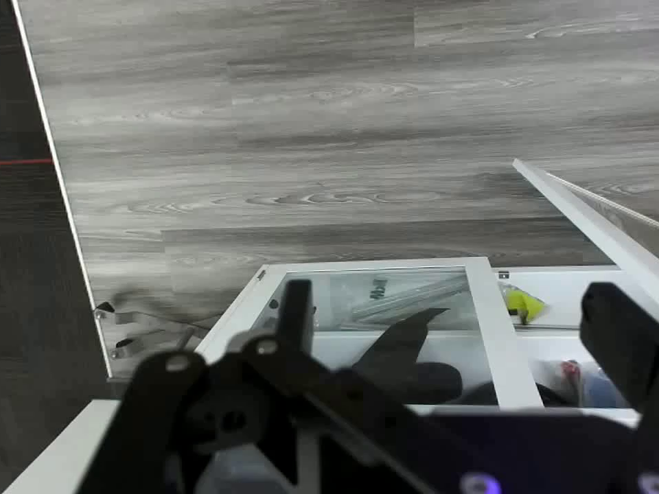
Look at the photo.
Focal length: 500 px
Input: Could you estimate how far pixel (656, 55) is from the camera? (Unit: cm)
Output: 122.8 centimetres
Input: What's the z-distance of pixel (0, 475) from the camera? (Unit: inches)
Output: 84.2 inches
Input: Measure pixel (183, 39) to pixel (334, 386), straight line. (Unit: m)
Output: 1.518 metres
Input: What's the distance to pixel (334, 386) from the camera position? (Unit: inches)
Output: 3.7 inches
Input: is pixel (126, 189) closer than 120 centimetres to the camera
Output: No
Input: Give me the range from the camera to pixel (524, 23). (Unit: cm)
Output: 126.0 centimetres
